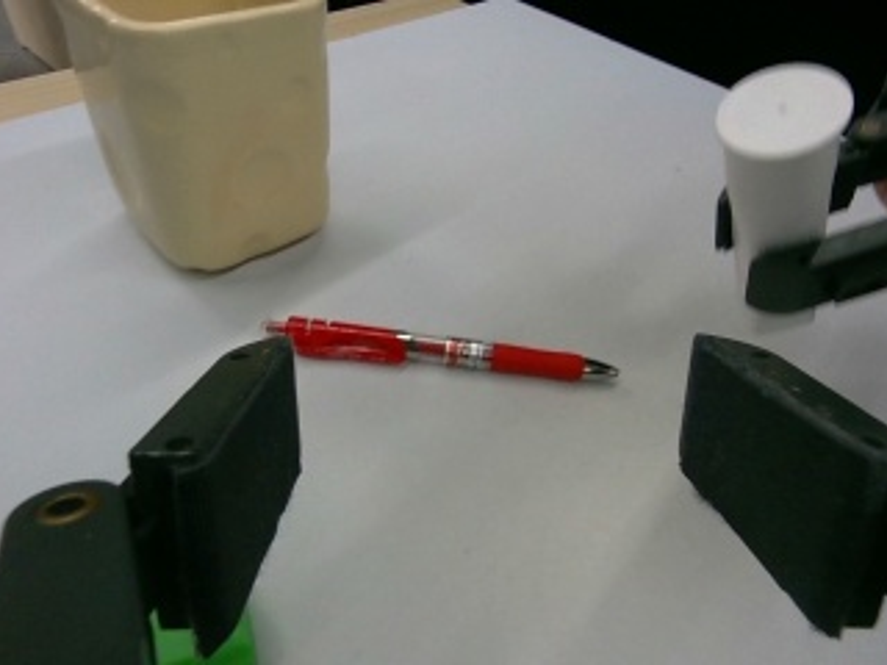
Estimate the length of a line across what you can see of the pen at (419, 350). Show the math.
Physical size ≈ 14.7 cm
Endpoints: (266, 331), (616, 375)
Size in pixels = √((616 − 266)² + (375 − 331)²) = 353 px
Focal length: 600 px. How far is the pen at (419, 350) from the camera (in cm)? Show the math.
Distance = focal length × physical size ÷ size in pixels = 600 × 14.7 ÷ 353 = 25.0 cm
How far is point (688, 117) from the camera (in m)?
0.454
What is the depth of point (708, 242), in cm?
34.2
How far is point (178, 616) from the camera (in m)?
0.069
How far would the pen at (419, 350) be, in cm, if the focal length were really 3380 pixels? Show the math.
Distance = focal length × physical size ÷ size in pixels = 3380 × 14.7 ÷ 353 = 140.8 cm
